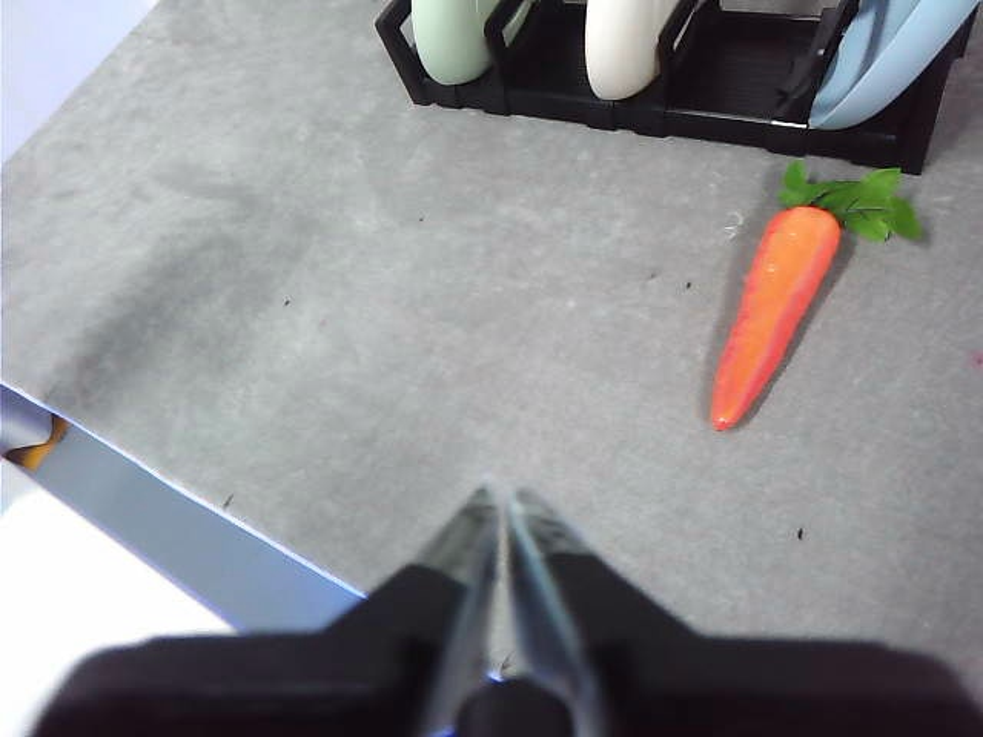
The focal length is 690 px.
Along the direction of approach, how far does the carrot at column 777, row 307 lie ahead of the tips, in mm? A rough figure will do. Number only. 252
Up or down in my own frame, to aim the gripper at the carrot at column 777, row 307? down
